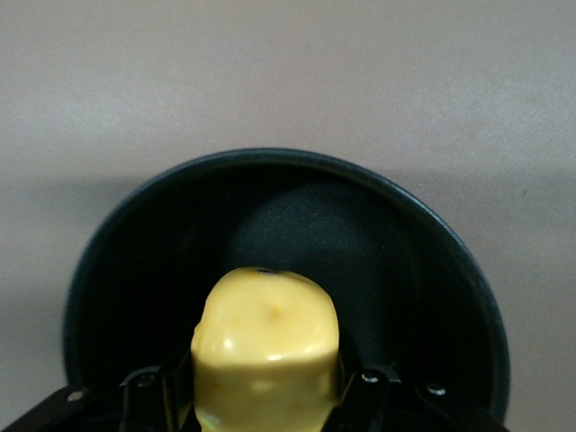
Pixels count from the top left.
How far does the camera sit from point (160, 212) in cm? Roughly is fine. Digits only. Answer: 16
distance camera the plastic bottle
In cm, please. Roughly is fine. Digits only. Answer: not in frame
